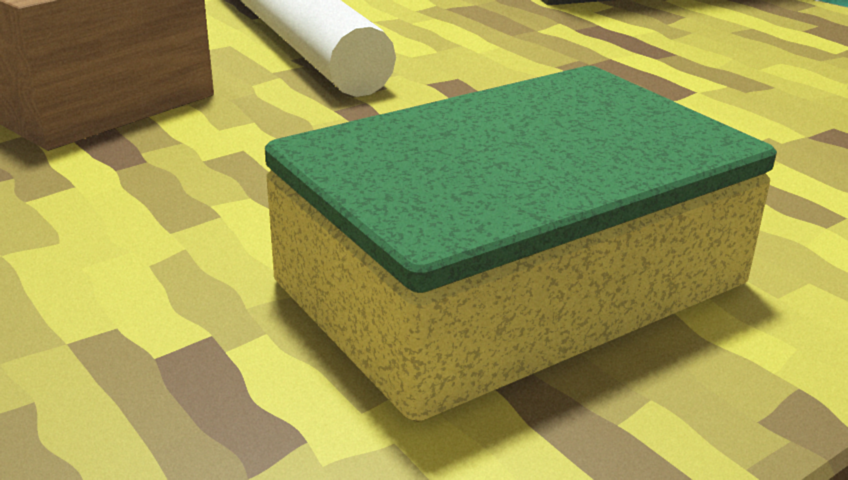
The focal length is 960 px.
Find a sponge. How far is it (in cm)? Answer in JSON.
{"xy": [509, 228], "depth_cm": 18.1}
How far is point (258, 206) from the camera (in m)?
0.265
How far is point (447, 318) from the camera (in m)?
0.178
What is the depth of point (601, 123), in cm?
22.5
